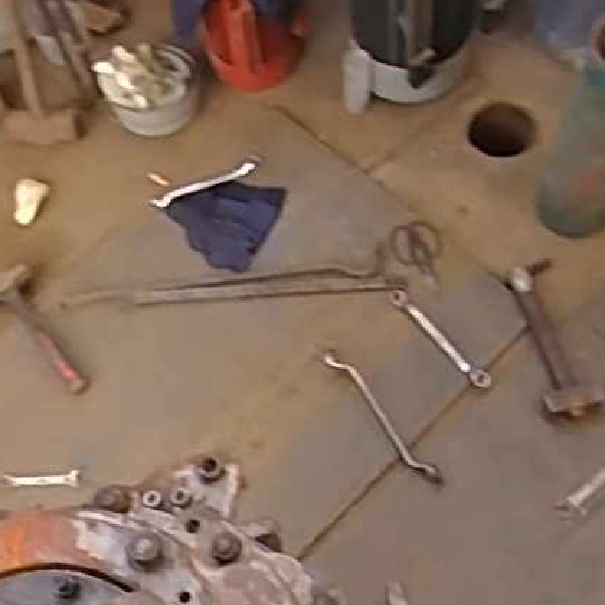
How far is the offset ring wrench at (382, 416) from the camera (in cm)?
155.1
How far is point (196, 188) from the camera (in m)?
1.786
